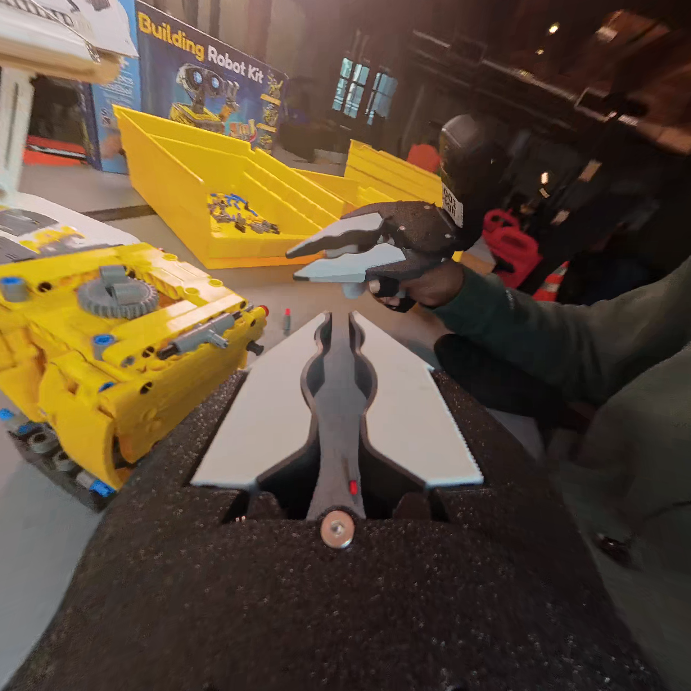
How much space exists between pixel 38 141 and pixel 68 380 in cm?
233.9

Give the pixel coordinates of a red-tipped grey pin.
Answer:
(352, 487)

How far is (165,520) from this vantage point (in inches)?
2.23

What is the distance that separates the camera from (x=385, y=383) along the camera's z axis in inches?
3.60

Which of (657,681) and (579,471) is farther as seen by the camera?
(579,471)

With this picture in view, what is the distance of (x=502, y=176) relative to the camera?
0.234 metres

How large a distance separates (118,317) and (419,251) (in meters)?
0.232

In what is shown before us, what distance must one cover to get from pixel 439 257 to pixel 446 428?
0.756 ft

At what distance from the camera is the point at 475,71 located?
3999 millimetres

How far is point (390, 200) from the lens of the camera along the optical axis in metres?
0.624

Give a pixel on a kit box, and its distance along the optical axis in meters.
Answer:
[205,75], 0.481 meters

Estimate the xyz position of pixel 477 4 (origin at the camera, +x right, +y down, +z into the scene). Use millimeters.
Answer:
(1611, -4169, 3540)

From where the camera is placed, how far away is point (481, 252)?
2.317ft

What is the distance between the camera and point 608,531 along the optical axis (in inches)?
8.30

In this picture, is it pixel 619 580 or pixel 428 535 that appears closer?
pixel 428 535

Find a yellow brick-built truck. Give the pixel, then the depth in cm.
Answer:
(112, 336), 11.0 cm

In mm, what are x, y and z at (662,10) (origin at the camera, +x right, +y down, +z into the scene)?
(2639, -2792, 2415)

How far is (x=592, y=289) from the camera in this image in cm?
278.5

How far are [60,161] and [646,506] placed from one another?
2.172 metres

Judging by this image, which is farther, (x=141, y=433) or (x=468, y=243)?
(x=468, y=243)
